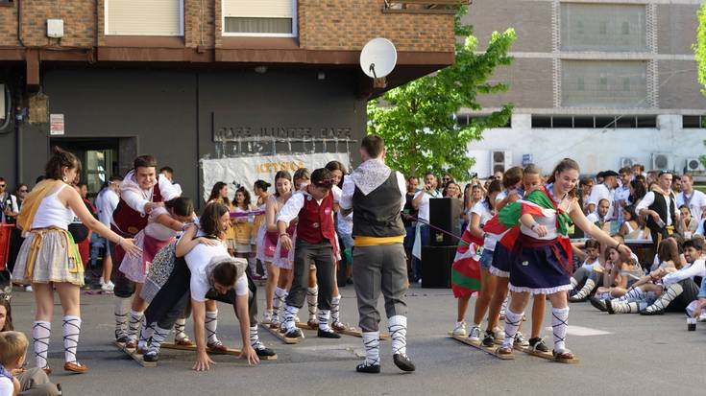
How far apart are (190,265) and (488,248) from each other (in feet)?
10.7

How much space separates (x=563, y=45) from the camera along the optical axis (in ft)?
181

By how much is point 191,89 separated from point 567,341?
1154 centimetres

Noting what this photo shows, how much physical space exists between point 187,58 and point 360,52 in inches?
124

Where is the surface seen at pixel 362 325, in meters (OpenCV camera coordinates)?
(0.08, 1.10, 9.93)

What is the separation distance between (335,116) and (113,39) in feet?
14.7

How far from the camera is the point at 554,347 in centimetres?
1041

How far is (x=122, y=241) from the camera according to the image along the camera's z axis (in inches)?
382

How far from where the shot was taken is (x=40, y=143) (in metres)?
21.0

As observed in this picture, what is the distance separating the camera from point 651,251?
18797mm

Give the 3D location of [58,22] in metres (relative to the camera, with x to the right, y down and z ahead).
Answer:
(-5.17, -3.08, 20.14)

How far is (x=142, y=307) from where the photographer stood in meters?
11.3

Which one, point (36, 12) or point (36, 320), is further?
point (36, 12)

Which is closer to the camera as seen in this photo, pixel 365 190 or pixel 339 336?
pixel 365 190

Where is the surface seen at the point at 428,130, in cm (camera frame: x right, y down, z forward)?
(229, -203, 3475)

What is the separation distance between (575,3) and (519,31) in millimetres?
3050

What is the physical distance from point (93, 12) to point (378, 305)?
826cm

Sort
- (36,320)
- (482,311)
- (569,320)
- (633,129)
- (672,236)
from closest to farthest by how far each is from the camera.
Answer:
(36,320)
(482,311)
(569,320)
(672,236)
(633,129)

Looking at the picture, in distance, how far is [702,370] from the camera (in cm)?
991

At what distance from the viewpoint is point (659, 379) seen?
945 centimetres

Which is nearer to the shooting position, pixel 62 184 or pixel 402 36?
pixel 62 184

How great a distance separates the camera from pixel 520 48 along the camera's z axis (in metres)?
54.3

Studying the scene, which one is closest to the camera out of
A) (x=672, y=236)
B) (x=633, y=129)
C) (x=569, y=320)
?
(x=569, y=320)
